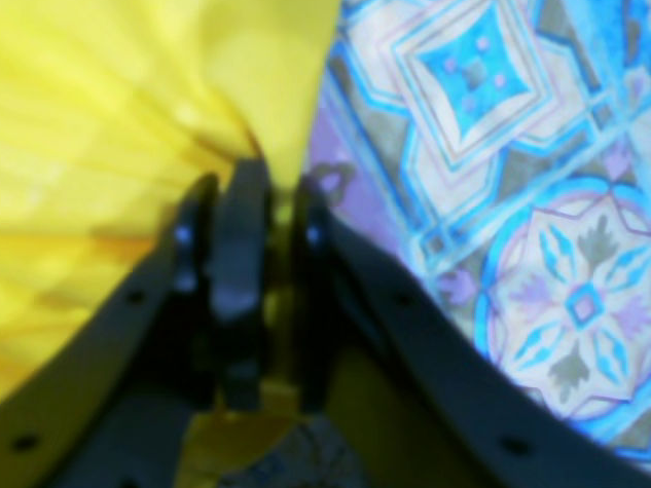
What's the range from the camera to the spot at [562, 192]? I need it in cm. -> Approx. 19.8 centimetres
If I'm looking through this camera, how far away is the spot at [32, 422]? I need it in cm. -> Approx. 5.8 centimetres
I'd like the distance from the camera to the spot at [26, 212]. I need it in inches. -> Approx. 4.9 inches
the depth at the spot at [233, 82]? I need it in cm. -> Approx. 13.2 centimetres
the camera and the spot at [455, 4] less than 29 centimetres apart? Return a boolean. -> True
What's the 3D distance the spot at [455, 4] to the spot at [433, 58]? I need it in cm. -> Approx. 1.8 centimetres
